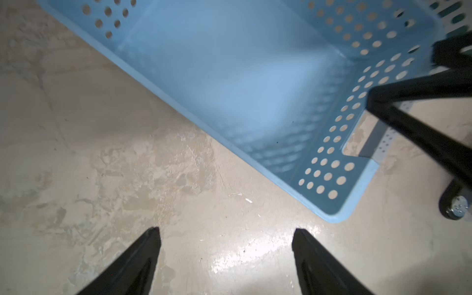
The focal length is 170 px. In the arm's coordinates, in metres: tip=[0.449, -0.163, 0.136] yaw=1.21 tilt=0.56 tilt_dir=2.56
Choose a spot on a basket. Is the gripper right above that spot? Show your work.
Basket: at (243, 76)
Spot straight below the gripper: (217, 194)
Gap right in the picture ≈ 0.032 m
Gap up in the picture ≈ 0.139 m
Picture right, in the arm's axes = (cos(yaw), sin(yaw)) = (cos(1.21), sin(1.21)) = (0.353, 0.936)
Picture up, in the arm's axes = (-sin(yaw), cos(yaw)) = (-0.936, 0.353)
Move = gap right * picture right + gap up * picture up = 0.032 * (0.353, 0.936) + 0.139 * (-0.936, 0.353) = (-0.119, 0.079) m
Target = tip + move = (0.449, -0.163) + (-0.119, 0.079) = (0.330, -0.084) m
Distance to move = sqrt((-0.119)^2 + 0.079^2) = 0.143 m
Lined up (within 0.02 m)? 0.143 >= 0.02, so no
